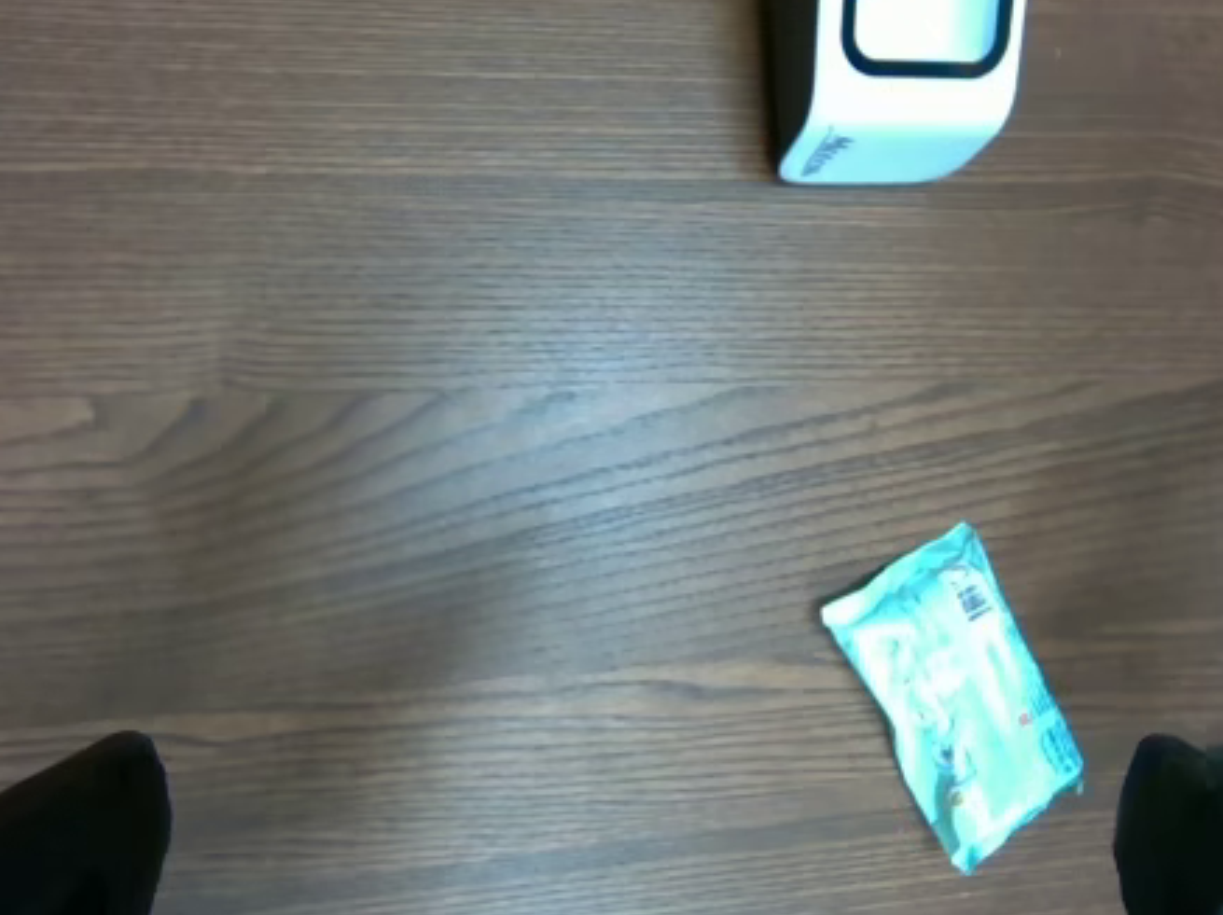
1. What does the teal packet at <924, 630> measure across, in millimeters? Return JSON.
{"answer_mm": 74}
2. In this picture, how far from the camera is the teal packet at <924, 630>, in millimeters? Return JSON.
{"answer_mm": 408}
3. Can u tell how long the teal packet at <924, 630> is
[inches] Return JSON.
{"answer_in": 5.4}
